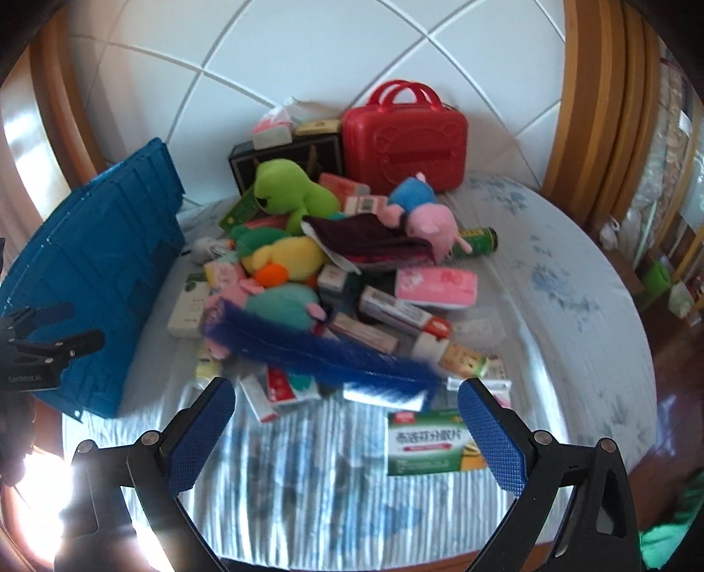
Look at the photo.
Input: i need the depth for the green-and-white medicine box located at column 434, row 442
Output: It's roughly 28.7 centimeters from the lens.
Input: camera distance: the surface at column 422, row 416 less than the surface at column 190, row 384? Yes or no?
Output: Yes.
Input: Tell me the distance from the viewpoint to the surface at column 298, row 325.
Output: 38.0 centimeters.
Input: For the surface at column 452, row 395 and the surface at column 423, row 511, which is farther from the camera?
Output: the surface at column 452, row 395
Input: How far from the camera would you say the fuzzy blue brush located at column 317, row 352 is?
Output: That's 33.4 centimeters.
Input: Would you say the surface at column 137, row 427 sits under 70 centimeters away from the camera? Yes or no?
Output: Yes.
Input: What distance is the surface at column 276, row 324 from the camera at?
Output: The depth is 35.8 centimeters.
